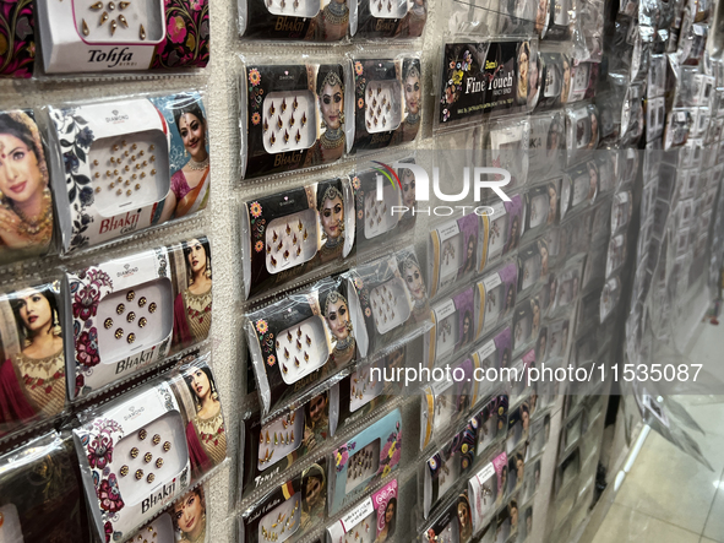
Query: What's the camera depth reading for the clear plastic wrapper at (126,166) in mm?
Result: about 534 millimeters
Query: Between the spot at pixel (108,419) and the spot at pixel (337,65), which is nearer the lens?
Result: the spot at pixel (108,419)
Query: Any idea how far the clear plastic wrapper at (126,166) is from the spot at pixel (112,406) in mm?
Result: about 136 millimeters
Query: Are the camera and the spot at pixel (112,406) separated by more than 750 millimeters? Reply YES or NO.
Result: NO
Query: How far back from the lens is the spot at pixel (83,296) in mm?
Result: about 522 millimeters
